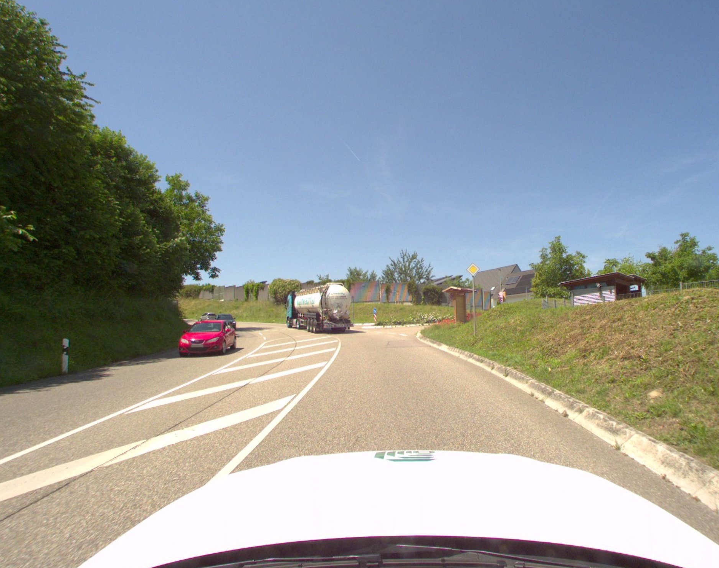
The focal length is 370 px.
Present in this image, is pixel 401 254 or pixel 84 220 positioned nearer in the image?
pixel 84 220

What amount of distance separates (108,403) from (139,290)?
20662 millimetres

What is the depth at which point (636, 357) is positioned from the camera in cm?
546

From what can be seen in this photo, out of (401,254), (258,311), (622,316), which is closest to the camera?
(622,316)

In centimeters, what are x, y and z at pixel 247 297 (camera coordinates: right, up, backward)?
(-2329, -310, -8242)

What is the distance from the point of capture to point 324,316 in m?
28.1

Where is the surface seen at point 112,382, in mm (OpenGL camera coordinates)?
(-6077, -2447, -9875)

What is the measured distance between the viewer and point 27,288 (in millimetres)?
15344

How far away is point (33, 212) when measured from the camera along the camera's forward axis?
16.2 meters

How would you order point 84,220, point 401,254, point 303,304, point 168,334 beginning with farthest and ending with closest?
point 401,254 → point 303,304 → point 168,334 → point 84,220

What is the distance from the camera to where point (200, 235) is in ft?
121

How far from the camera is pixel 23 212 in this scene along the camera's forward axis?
17.4 meters

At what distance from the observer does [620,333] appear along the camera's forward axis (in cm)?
675

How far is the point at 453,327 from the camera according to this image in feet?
73.0

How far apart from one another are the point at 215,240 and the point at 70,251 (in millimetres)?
20764

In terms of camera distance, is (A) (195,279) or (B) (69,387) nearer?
(B) (69,387)

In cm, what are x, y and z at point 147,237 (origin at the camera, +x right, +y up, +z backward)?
(-1202, 257, -2328)

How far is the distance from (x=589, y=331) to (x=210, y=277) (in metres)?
39.1

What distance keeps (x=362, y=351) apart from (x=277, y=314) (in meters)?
50.5

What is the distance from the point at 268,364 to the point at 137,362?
19.0 ft

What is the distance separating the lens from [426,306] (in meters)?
50.8

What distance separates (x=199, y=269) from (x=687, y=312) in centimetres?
4098

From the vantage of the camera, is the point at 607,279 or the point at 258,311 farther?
the point at 258,311
